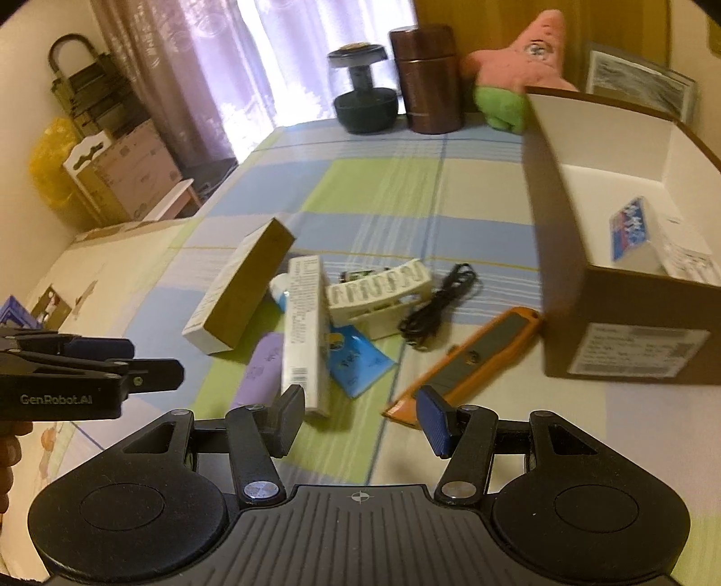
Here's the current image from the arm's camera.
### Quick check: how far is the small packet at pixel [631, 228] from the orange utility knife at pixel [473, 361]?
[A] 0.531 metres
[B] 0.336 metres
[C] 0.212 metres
C

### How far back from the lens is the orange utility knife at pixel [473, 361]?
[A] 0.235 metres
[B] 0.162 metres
A

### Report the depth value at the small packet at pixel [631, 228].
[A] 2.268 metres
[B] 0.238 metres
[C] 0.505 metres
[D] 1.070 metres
B

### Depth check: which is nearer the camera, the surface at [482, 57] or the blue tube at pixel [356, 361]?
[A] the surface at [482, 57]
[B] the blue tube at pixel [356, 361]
B

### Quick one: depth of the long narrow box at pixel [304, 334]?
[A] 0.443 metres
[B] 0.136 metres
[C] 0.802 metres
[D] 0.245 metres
D

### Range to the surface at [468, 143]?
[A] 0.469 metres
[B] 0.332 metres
A

